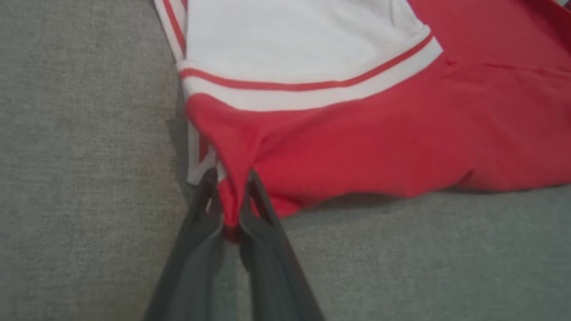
dist the white sleeve seen at (289, 9) to the surface at (297, 117)? No need to be exact. Say it as you would aloud. Answer: seven centimetres
If you stretched a string from the surface at (111, 302) straight to the surface at (224, 17), how long would it be? No need to be exact. Say it as you would aloud. Answer: thirteen centimetres
How much distance separates the camera from the white sleeve seen at (289, 9)? No need to be exact. Say it as you would aloud. Answer: seventeen centimetres
How far is the surface at (124, 274) from me, looking through this camera? No need to be exact. Say it as you would aloud. Answer: ten centimetres
I need the actual distance from the surface at (214, 73) to the surface at (134, 17), not the on-screen one. No need to be exact. Say it as you would aloud. Answer: six centimetres
